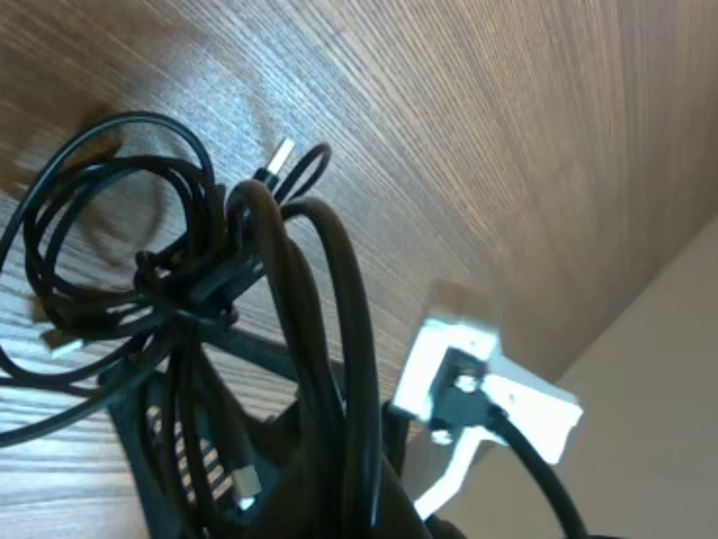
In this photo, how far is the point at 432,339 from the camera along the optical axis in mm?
201

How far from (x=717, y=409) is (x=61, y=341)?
2.957ft

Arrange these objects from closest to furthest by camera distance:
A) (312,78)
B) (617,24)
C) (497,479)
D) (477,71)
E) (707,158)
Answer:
(312,78), (477,71), (617,24), (707,158), (497,479)

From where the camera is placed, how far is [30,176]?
0.206 metres

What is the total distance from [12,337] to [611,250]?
2.036ft

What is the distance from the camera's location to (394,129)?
31.6 centimetres

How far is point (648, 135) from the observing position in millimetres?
549

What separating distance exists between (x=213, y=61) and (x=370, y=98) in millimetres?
88

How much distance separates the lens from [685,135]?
61.0 centimetres

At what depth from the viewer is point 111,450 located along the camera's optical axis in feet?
1.114

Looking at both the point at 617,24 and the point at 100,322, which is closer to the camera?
the point at 100,322

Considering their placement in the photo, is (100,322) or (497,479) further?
(497,479)

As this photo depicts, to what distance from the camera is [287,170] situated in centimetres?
28.4

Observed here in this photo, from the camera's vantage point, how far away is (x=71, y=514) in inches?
14.01

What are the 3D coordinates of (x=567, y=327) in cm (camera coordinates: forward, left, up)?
(80.4, -26.2, -7.3)

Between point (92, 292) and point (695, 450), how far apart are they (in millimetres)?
887

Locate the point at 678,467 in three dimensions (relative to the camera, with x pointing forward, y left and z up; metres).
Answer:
(0.886, -0.443, -0.275)

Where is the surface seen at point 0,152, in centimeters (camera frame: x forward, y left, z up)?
(19.4, 11.3, 3.7)

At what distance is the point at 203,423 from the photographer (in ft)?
0.684

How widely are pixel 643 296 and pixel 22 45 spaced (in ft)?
3.116

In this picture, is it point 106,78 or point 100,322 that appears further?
point 100,322

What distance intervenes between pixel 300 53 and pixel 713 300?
0.883 m

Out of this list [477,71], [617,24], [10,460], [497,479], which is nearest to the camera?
[10,460]
